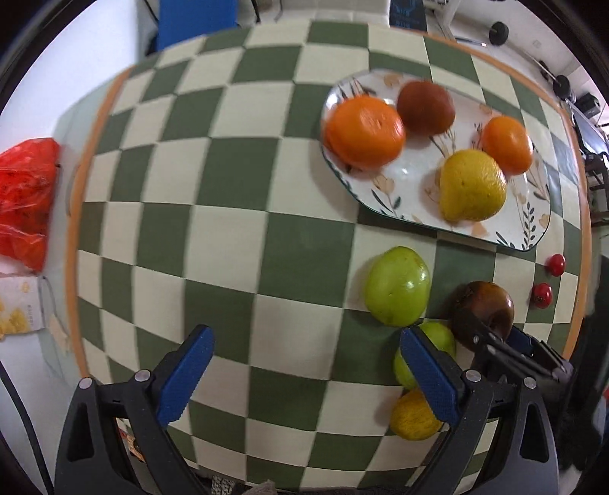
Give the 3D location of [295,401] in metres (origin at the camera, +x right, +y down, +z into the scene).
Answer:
(-0.012, 0.148, 0.210)

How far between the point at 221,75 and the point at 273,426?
423 millimetres

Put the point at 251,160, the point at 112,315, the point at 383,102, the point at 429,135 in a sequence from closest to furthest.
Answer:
the point at 383,102
the point at 429,135
the point at 251,160
the point at 112,315

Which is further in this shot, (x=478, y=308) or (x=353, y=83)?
(x=353, y=83)

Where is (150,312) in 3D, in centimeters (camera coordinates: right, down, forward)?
(-18.2, 6.3, 22.3)

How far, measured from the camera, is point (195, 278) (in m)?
0.216

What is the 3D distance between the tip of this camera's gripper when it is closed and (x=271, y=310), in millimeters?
86

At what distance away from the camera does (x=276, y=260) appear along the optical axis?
0.683 feet

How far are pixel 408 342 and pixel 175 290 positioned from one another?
0.729ft

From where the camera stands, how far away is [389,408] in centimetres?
20.2

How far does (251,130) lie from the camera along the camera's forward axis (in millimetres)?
208

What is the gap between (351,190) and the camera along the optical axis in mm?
171

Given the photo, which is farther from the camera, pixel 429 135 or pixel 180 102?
pixel 180 102

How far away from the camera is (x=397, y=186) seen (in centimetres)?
18.8

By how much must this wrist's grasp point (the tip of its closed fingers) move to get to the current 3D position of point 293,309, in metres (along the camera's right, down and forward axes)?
(-0.012, 0.012, 0.077)

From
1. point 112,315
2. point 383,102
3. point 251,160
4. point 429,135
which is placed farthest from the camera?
point 112,315

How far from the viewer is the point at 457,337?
0.168m

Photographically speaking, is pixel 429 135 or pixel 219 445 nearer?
pixel 429 135

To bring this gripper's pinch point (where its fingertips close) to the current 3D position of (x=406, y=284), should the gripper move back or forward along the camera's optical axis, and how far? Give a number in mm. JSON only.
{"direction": "forward", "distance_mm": 25}

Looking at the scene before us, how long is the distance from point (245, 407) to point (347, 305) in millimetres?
162

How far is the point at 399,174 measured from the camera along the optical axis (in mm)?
189

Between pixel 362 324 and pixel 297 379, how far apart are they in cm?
8.4

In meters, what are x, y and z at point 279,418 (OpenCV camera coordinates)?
(-0.030, 0.177, 0.213)

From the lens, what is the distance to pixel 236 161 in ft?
0.688

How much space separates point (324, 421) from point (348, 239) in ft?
0.637

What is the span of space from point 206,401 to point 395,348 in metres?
0.221

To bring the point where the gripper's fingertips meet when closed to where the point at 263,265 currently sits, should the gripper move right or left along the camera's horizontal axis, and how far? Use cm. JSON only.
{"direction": "left", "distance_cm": 3.8}
